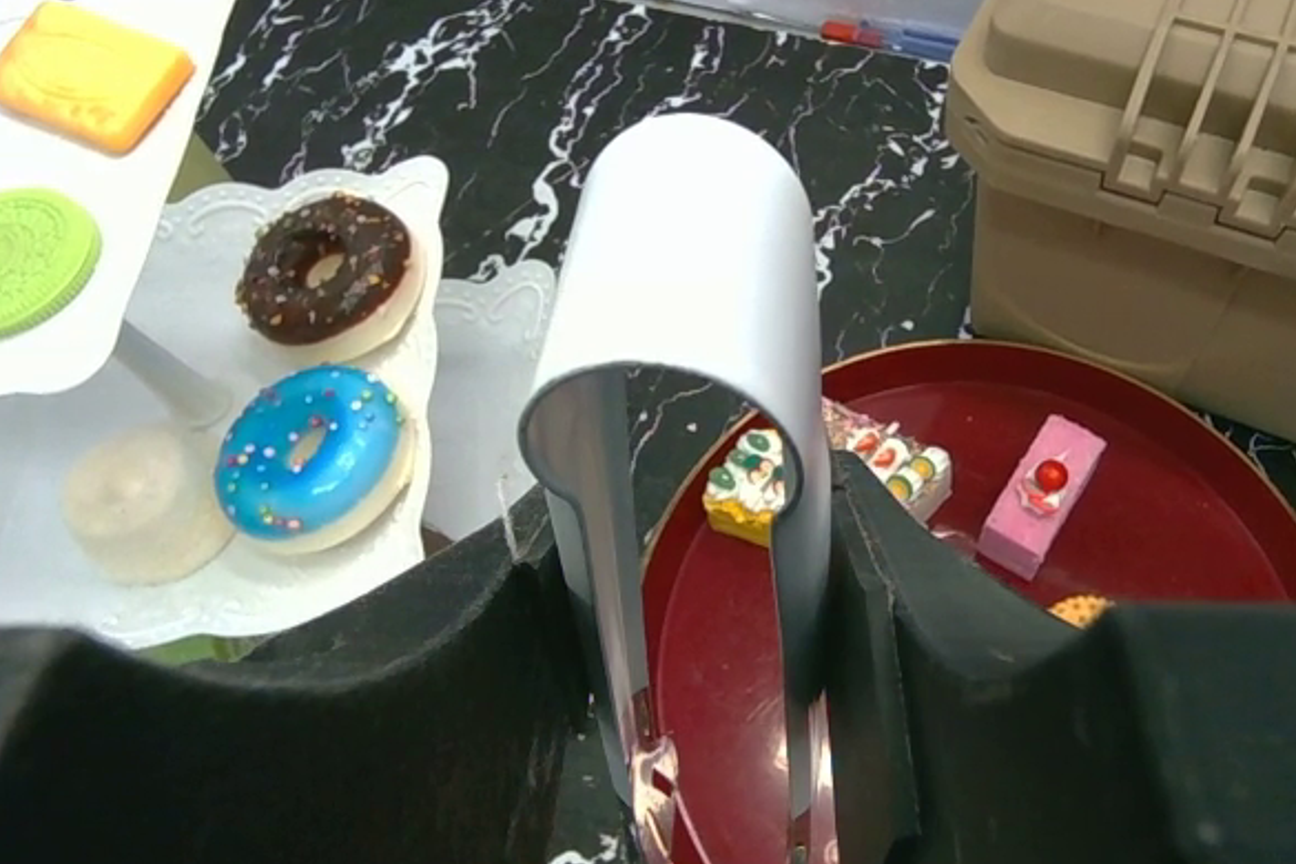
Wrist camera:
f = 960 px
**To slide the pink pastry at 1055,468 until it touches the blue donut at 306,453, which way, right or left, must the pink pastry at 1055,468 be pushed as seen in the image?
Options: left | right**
left

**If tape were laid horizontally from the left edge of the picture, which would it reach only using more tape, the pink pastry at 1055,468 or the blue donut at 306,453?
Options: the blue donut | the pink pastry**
the pink pastry

